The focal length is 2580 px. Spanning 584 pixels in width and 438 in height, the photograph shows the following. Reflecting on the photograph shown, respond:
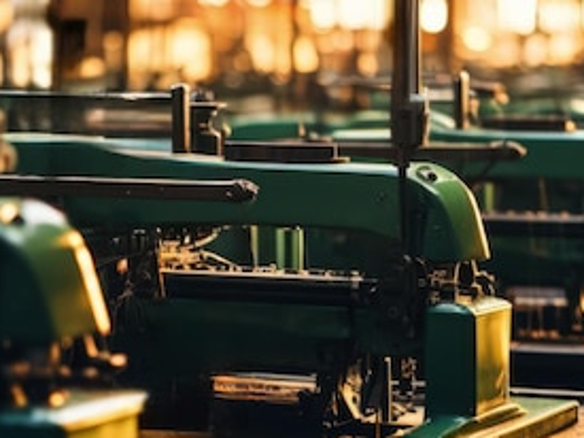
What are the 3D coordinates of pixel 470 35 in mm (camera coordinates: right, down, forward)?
(1554, -1600, 22469)

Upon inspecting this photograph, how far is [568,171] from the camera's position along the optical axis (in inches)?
232

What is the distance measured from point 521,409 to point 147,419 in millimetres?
661

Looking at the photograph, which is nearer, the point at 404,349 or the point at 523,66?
the point at 404,349

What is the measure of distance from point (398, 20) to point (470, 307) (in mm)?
499

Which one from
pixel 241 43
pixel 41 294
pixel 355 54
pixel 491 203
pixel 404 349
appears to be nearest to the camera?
pixel 41 294

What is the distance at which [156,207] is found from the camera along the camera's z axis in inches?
173

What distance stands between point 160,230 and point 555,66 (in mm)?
10968

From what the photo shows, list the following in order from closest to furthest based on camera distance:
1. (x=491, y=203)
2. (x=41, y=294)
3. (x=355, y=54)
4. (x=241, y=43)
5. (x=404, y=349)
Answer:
(x=41, y=294) → (x=404, y=349) → (x=491, y=203) → (x=355, y=54) → (x=241, y=43)

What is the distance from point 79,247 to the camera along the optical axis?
3.02 meters

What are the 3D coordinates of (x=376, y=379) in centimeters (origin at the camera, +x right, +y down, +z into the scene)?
(15, 28, 445)

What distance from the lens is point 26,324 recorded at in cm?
293

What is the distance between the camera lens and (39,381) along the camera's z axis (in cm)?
296

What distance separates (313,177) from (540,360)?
1.18 meters

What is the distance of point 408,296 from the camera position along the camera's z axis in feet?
14.0

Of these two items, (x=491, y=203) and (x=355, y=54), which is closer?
(x=491, y=203)

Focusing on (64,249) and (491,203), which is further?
(491,203)

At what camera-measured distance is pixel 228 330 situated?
445 centimetres

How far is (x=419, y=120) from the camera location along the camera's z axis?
4.17 metres

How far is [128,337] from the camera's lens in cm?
451

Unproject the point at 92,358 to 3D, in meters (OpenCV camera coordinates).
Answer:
(-0.24, 0.16, 3.07)

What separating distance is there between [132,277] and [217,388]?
0.24 metres

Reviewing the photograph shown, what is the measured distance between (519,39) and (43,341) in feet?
48.4
